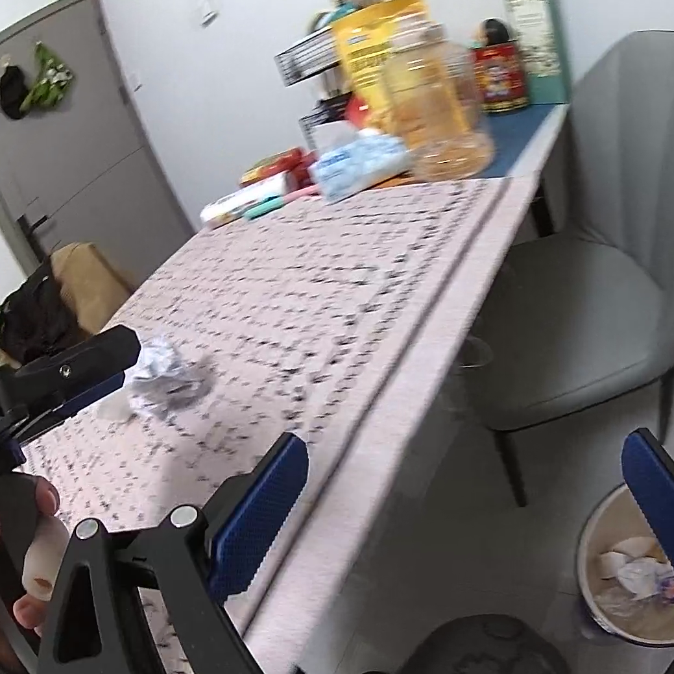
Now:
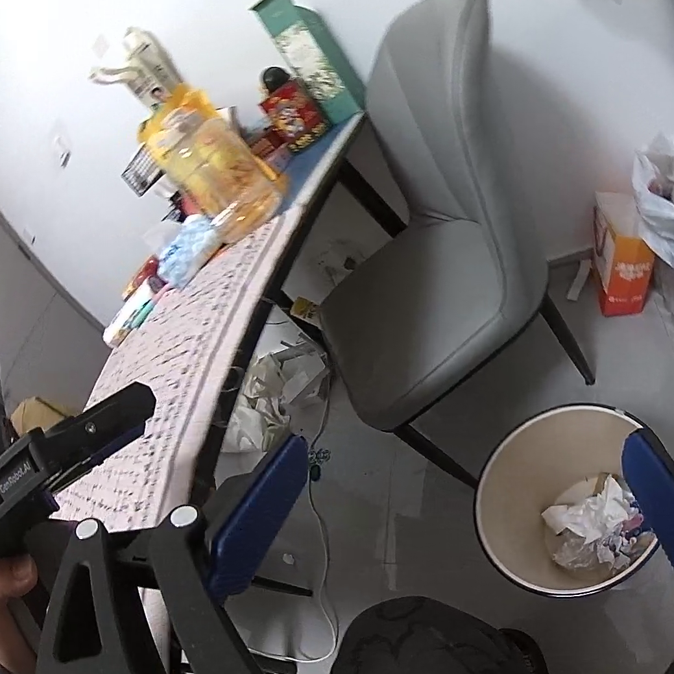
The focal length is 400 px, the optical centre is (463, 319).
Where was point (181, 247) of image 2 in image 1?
[352, 157]
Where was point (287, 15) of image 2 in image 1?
out of view
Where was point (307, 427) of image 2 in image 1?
hidden
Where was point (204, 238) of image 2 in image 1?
[383, 159]
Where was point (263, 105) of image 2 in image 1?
[475, 52]
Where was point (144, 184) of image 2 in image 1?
[297, 75]
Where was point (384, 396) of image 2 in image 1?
[510, 396]
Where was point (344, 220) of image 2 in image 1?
hidden
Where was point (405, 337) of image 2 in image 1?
[545, 344]
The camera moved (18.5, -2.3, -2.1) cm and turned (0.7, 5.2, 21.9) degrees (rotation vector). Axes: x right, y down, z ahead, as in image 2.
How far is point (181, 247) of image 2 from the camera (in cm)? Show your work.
In image 1: (352, 157)
Lens distortion: too large to triangulate
Depth by eye: about 52.9 cm
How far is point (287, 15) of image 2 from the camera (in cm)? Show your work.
In image 1: out of view, so can't triangulate
Depth by eye: about 57.4 cm
